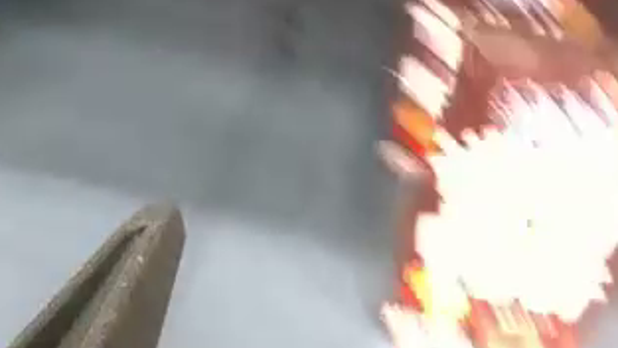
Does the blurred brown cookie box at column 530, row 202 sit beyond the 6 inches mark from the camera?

Yes

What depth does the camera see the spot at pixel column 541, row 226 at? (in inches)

9.6 inches

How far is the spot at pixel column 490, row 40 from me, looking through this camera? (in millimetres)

211 millimetres

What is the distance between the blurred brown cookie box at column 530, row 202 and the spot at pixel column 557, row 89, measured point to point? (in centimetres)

4.8 centimetres

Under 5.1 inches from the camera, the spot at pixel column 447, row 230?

No

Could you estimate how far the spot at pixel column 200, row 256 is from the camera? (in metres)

0.333 metres

